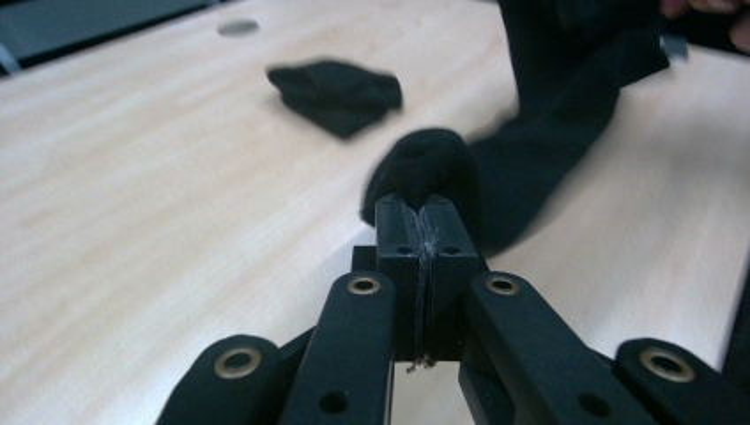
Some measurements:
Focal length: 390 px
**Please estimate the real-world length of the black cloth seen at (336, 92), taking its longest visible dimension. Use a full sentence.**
At its longest, the black cloth seen at (336, 92) measures roughly 10.4 cm.

